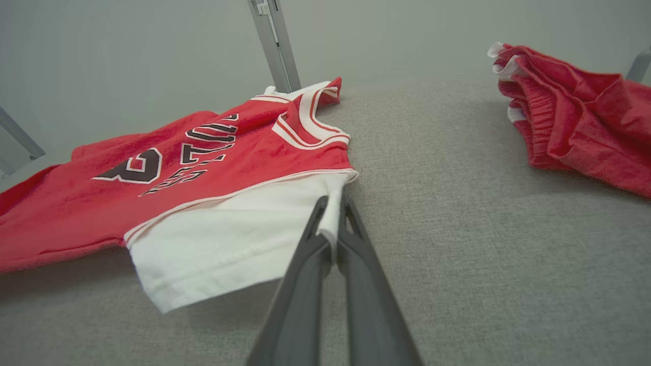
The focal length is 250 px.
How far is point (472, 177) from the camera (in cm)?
20.2
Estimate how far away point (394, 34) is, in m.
0.64
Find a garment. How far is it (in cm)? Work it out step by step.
Position in the image: (580, 111)
Edges: (557, 169), (583, 71)
Apparent span = sqrt((583 - 557)^2 + (169 - 71)^2) = 101 px
Physical span: about 6.7 cm
Depth = focal length * physical span / apparent span = 250 * 6.7 / 101 = 16.6 cm
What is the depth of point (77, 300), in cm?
18.9
